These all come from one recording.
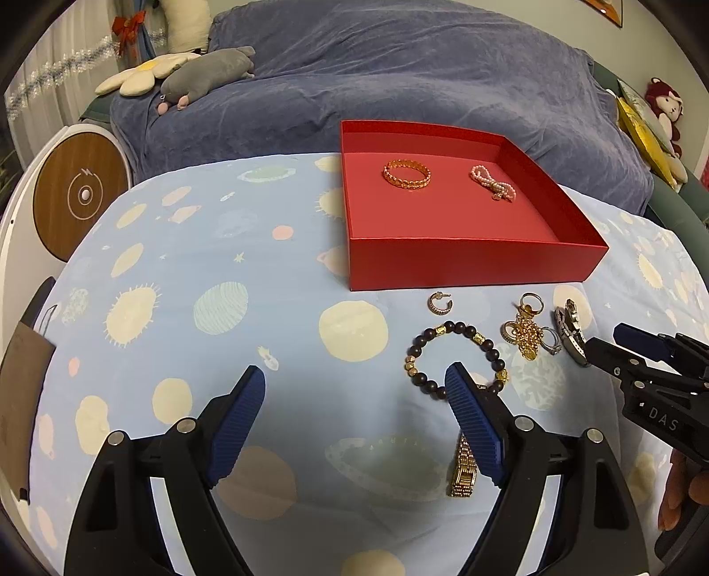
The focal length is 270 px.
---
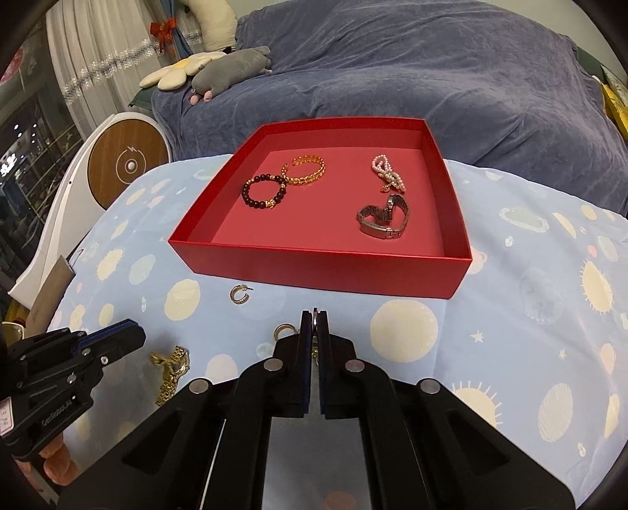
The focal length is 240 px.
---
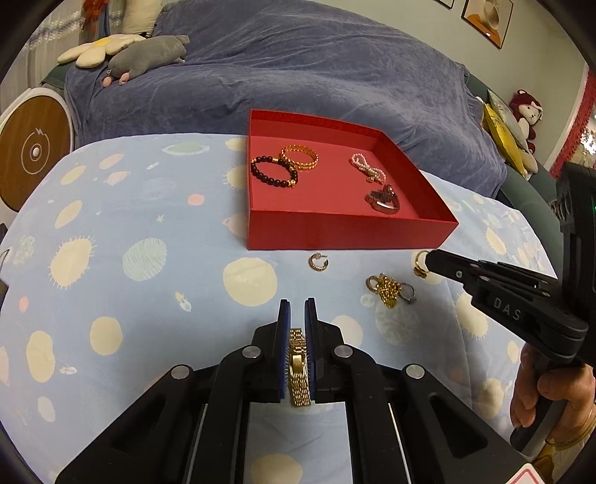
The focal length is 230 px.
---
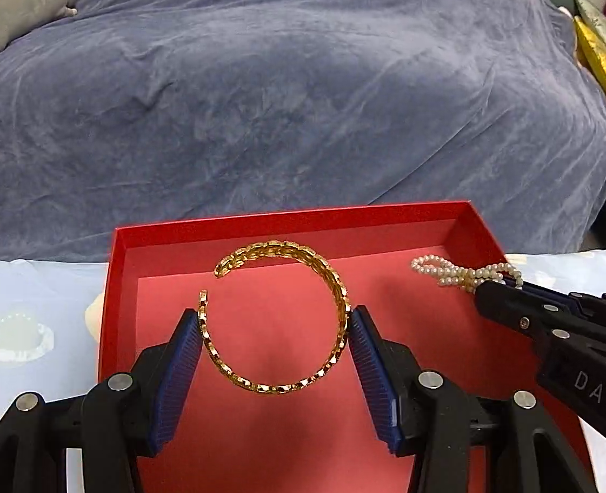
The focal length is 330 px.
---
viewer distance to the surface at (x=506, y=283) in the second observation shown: 15.5cm
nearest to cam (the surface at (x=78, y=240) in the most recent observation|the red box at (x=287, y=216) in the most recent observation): The red box at (x=287, y=216) in the most recent observation
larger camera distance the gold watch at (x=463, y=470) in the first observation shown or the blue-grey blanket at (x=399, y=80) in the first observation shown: The blue-grey blanket
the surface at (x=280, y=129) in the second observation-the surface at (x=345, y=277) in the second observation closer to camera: The surface at (x=345, y=277) in the second observation
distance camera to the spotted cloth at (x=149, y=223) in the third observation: 20.0cm
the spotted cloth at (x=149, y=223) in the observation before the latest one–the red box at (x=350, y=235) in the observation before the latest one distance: 20.2cm
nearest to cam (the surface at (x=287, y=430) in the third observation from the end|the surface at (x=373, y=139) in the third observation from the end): The surface at (x=287, y=430) in the third observation from the end
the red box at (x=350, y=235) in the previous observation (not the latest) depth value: 21.2cm
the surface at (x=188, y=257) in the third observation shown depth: 18.8cm
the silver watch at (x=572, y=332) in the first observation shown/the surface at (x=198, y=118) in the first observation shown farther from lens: The surface at (x=198, y=118) in the first observation shown
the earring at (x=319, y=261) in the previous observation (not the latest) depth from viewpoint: 21.5cm
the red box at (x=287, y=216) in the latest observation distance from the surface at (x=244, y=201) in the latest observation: 49.4cm
